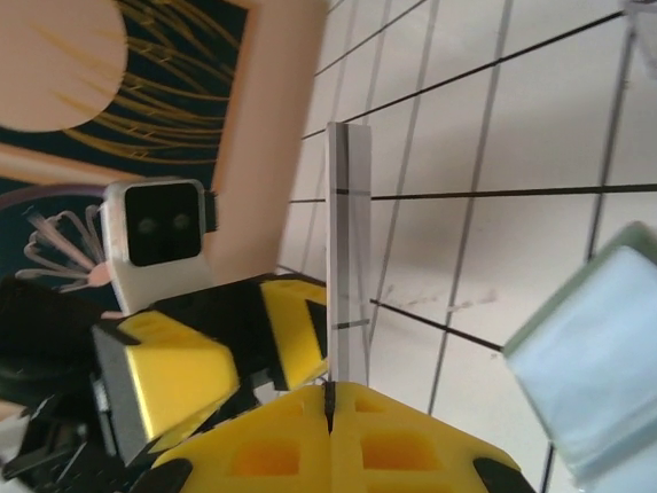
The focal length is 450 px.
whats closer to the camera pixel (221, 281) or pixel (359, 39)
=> pixel (359, 39)
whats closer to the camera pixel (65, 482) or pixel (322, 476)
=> pixel (322, 476)
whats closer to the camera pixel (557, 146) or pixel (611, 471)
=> pixel (611, 471)
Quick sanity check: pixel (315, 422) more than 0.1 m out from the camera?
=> no
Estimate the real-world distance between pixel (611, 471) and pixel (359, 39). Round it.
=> 0.53 m
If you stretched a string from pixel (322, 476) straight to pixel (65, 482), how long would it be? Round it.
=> 0.32 m
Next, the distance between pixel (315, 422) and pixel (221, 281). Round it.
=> 0.69 m
